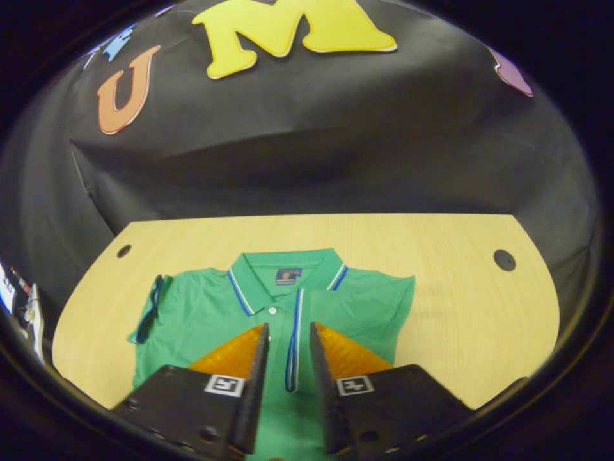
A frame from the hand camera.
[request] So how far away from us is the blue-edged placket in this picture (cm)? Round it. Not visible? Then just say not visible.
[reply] about 21 cm
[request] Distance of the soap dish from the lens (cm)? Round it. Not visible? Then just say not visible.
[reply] not visible
